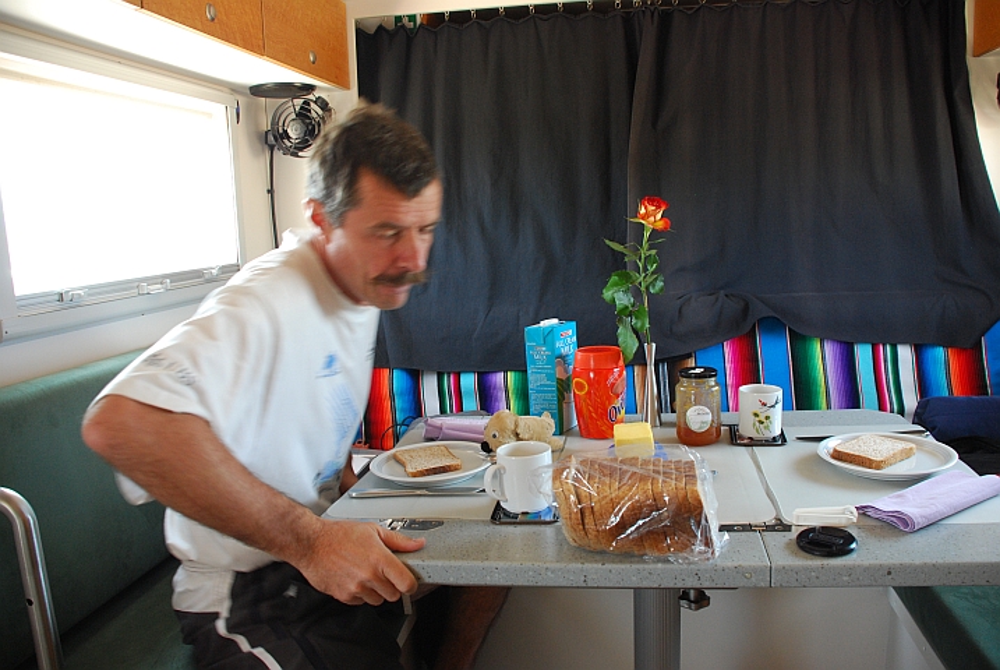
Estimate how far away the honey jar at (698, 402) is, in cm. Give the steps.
Endpoints: (696, 366), (699, 446)
Physical size ≈ 14.2 cm
Size in the image = sqrt((699 - 696)^2 + (446 - 366)^2) = 80 px
Focal length ≈ 750 px
Distance = focal length * physical size / size in the image = 750 * 14.2 / 80 = 133.1 cm
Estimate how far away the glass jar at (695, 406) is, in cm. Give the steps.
Endpoints: (697, 366), (699, 446)
Physical size ≈ 14.3 cm
Size in the image = sqrt((699 - 697)^2 + (446 - 366)^2) = 80 px
Distance = focal length * physical size / size in the image = 750 * 14.3 / 80 = 134.1 cm
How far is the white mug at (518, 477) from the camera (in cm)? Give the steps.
Endpoints: (518, 441), (518, 514)
Physical size ≈ 10.4 cm
Size in the image = 514 - 441 = 73 px
Distance = focal length * physical size / size in the image = 750 * 10.4 / 73 = 106.8 cm
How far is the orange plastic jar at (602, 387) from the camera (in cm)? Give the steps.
Endpoints: (598, 345), (598, 439)
Physical size ≈ 17.6 cm
Size in the image = 439 - 345 = 94 px
Distance = focal length * physical size / size in the image = 750 * 17.6 / 94 = 140.4 cm
